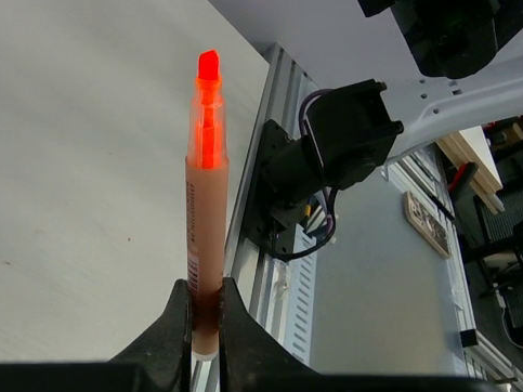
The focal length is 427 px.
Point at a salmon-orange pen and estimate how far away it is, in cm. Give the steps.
Pixel: (206, 212)
Endpoints: (186, 205), (227, 205)
Size in the image = 227 - 186 = 41 px
True size ≈ 1.0 cm
Distance = focal length · true size / size in the image = 427 · 1.0 / 41 = 10.4 cm
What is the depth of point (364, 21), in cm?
64.1
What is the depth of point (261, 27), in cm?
67.7
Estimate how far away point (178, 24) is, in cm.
51.8
